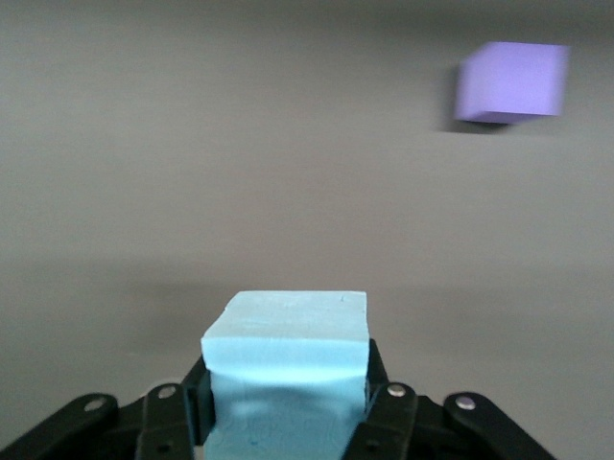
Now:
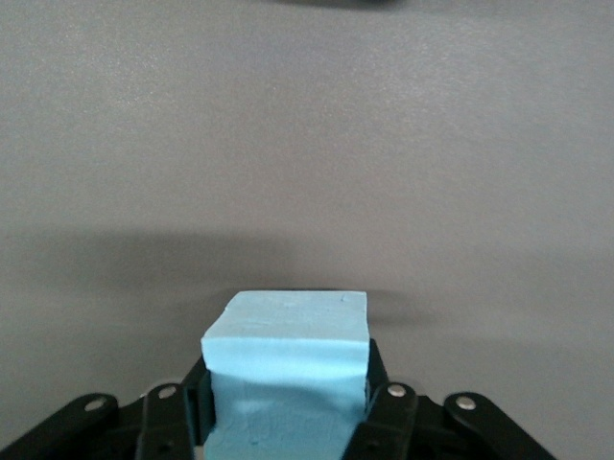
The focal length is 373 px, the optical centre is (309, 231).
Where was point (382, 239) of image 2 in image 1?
[494, 242]
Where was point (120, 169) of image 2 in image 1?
[368, 211]
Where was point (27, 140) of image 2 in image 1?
[323, 199]
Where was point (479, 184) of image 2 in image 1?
[541, 214]
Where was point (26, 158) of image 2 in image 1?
[322, 207]
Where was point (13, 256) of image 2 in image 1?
[311, 256]
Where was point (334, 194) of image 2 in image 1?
[471, 221]
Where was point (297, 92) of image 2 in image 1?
[455, 173]
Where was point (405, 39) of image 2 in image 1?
[506, 147]
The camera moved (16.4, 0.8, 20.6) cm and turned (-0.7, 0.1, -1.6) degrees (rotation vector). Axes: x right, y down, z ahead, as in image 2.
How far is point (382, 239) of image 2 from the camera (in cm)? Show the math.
Match in image 1: (494, 242)
Lens distortion: small
With the camera's turn undone = (494, 242) rotated by (0.7, -0.1, 1.6) degrees = (493, 243)
Shift in x = 493 - 382 = 111 px
Pixels from centre = 493 - 309 = 184 px
Depth = (focal length * move right - pixels from centre * move ahead) / shift = (373 * 16.4 - 184 * 20.6) / 111 = (6117.2 - 3790.4) / 111 = 2326.8 / 111 = 21.0 cm
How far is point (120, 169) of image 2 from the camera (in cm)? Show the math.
Match in image 1: (368, 211)
Lens distortion: small
With the camera's turn undone = (368, 211) rotated by (0.7, -0.1, 1.6) degrees = (368, 208)
Shift in x = 368 - 120 = 248 px
Pixels from centre = 368 - 309 = 59 px
Depth = (focal length * move right - pixels from centre * move ahead) / shift = (373 * 16.4 - 59 * 20.6) / 248 = (6117.2 - 1215.4) / 248 = 4901.8 / 248 = 19.8 cm
